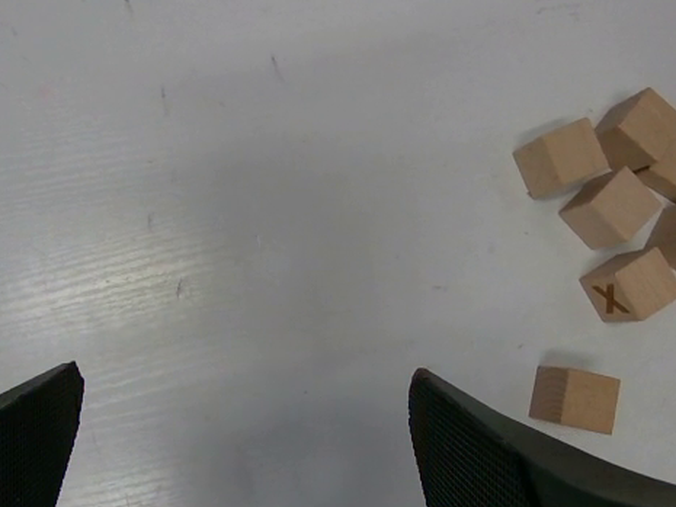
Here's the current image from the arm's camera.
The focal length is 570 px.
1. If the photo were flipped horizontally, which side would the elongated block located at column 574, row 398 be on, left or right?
Left
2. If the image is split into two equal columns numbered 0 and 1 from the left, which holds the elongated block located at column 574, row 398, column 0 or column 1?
Column 1
